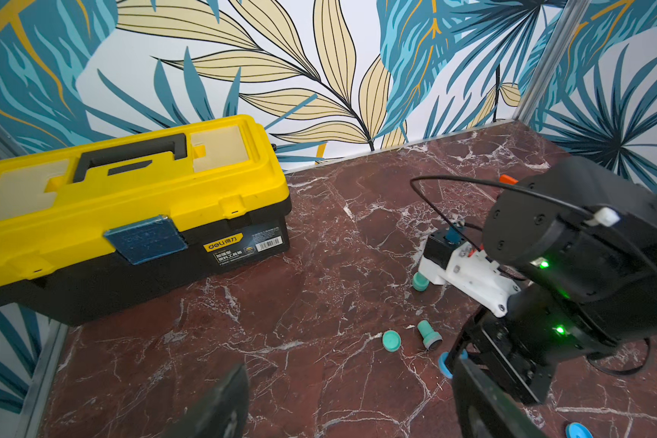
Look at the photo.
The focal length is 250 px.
Is the target, the yellow toolbox at (123, 218), left or right of where the fingers are? Tell me briefly.
My answer: left.
Is the target, the teal cap at (391, 338), left or right of where the fingers are? Tell me briefly.
My answer: right.
how far forward along the tool axis is the yellow toolbox at (123, 218) relative to the finger tips
Tell me briefly.
Around 20.3 cm forward.
Would the hand remain short of the teal cap at (391, 338) following a 50 cm forward move along its axis? Reply YES or NO.
NO
